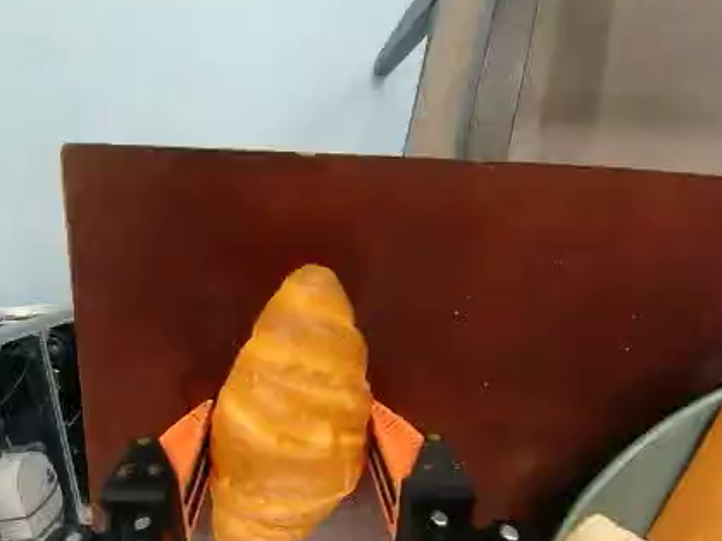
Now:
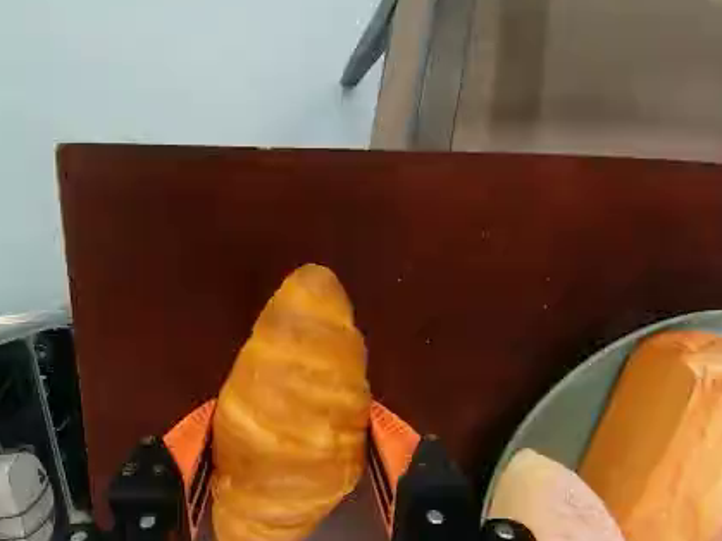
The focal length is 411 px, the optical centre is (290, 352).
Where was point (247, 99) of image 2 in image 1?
[273, 87]
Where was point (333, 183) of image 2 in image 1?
[385, 197]
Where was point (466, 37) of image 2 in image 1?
[531, 24]
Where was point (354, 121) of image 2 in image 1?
[385, 112]
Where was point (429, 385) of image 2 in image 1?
[483, 433]
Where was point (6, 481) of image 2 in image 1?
[14, 481]
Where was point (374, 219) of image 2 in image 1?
[432, 241]
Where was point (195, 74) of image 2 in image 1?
[220, 60]
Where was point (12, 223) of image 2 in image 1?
[29, 211]
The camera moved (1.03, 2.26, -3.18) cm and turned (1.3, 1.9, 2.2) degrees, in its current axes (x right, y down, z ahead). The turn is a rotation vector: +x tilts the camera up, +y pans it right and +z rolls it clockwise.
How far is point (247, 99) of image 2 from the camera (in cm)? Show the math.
Same point in image 1: (273, 87)
Lens distortion: small
Without the rotation = (273, 87) rotated by (-1.3, -1.9, -2.2) degrees = (250, 101)
Shift in x = 250 - 247 = 3 px, too small to triangulate
Estimated depth: about 87.2 cm
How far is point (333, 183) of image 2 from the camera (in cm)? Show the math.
Same point in image 1: (385, 197)
Lens distortion: small
Without the rotation = (385, 197) rotated by (-1.3, -1.9, -2.2) degrees = (364, 205)
Shift in x = 364 - 333 = 31 px
Pixels from centre = 364 - 290 = 74 px
Depth = (focal length * move right - pixels from centre * move ahead) / shift = (411 * 1.03 - 74 * (-3.18)) / 31 = (423.33 - (-235.32)) / 31 = 658.65 / 31 = 21.2 cm
